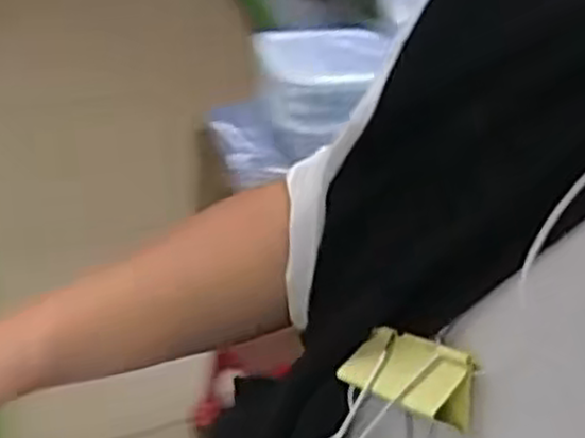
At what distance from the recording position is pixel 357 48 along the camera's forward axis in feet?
4.06

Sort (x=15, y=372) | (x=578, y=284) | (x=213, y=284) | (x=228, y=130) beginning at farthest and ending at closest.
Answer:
(x=228, y=130) → (x=213, y=284) → (x=15, y=372) → (x=578, y=284)

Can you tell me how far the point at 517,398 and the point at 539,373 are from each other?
1.2cm

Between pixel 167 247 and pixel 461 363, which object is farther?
pixel 167 247

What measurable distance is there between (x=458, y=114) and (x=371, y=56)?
3.134 feet

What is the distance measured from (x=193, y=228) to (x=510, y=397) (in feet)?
0.97

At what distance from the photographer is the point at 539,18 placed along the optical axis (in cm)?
28.7

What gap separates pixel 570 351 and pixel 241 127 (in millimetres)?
999

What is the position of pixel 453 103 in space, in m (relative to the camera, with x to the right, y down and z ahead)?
(0.059, -0.043, 0.303)

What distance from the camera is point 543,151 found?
0.29 metres

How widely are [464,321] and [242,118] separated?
0.97m

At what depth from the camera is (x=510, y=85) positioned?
291mm

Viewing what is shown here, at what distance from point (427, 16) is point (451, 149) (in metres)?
0.06

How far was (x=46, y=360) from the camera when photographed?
484 millimetres

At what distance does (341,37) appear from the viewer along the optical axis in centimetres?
126.3

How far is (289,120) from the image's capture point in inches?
49.07

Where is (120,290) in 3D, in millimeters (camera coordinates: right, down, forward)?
(-108, 45, 506)

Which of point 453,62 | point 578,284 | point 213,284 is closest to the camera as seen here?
point 578,284

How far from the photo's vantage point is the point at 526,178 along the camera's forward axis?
0.968 feet

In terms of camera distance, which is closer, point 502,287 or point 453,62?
point 502,287

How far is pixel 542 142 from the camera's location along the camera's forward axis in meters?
0.29

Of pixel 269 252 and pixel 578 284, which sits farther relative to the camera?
pixel 269 252

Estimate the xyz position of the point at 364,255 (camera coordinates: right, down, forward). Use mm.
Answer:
(31, 15, 347)
